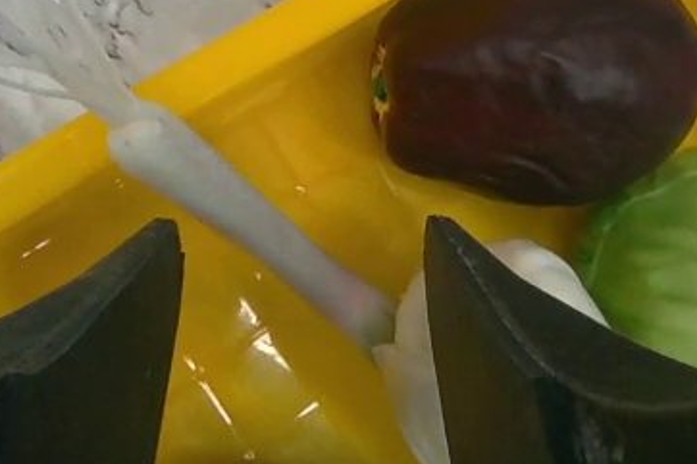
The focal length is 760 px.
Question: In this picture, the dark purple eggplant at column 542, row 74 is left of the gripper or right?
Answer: Right

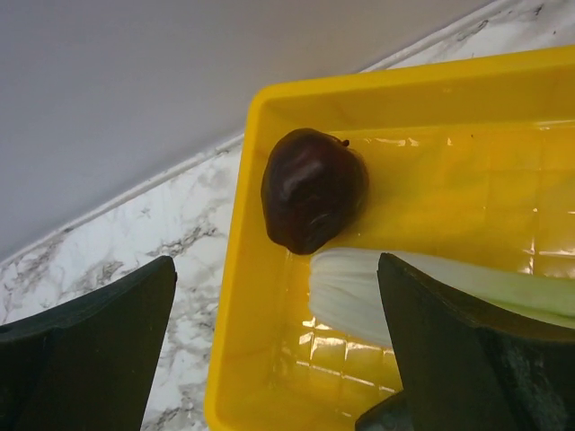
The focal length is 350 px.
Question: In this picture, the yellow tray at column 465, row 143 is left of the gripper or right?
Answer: Right

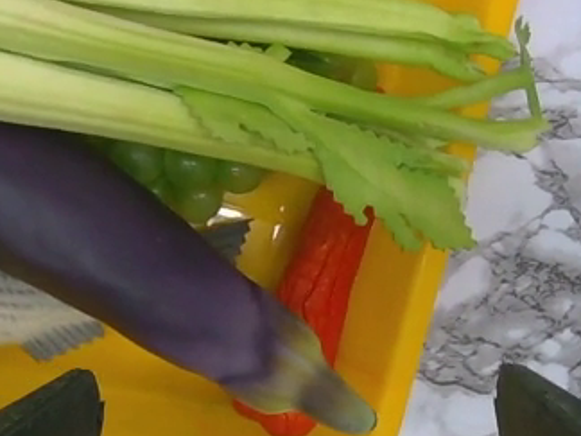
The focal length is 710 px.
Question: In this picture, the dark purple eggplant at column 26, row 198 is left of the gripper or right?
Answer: Left

